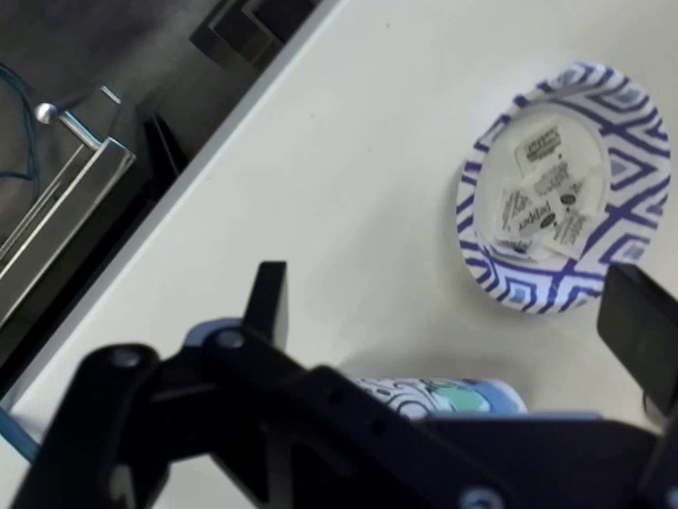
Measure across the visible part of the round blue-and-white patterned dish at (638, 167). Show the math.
Real size ≈ 14.8 cm
Edges: (480, 287), (649, 97)
Size in the image = √((649 − 480)² + (287 − 97)²) = 254 px
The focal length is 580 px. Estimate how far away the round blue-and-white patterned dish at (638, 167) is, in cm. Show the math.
Depth = focal length × real size ÷ size in the image = 580 × 14.8 ÷ 254 = 33.8 cm
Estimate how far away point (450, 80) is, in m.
0.333
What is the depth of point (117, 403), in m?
0.096
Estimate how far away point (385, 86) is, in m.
0.322
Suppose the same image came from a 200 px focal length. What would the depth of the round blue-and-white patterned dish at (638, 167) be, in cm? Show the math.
Depth = focal length × real size ÷ size in the image = 200 × 14.8 ÷ 254 = 11.7 cm
